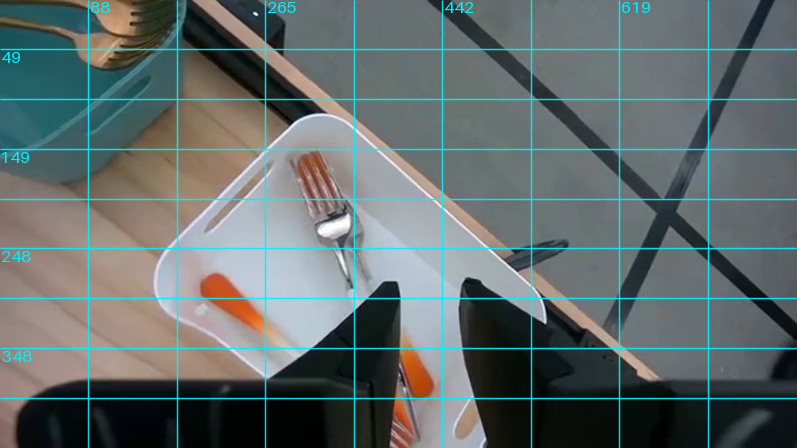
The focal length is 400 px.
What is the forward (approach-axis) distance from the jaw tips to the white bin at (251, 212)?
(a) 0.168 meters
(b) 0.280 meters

(a) 0.168 meters

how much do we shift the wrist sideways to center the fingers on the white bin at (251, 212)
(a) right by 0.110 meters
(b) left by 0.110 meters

(b) left by 0.110 meters

